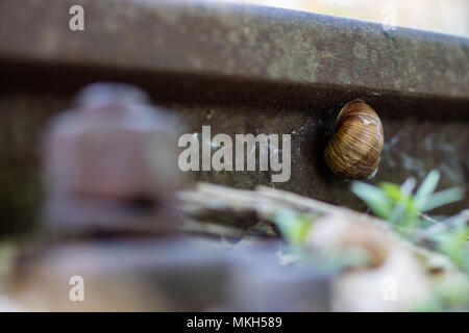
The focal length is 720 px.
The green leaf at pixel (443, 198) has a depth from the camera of 0.383 meters.
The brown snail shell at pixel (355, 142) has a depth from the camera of 0.347 meters.
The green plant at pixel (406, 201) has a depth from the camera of 0.289 meters.
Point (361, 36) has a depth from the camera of 0.336 meters.
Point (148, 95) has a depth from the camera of 0.299 meters.
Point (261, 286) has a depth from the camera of 0.211 meters.
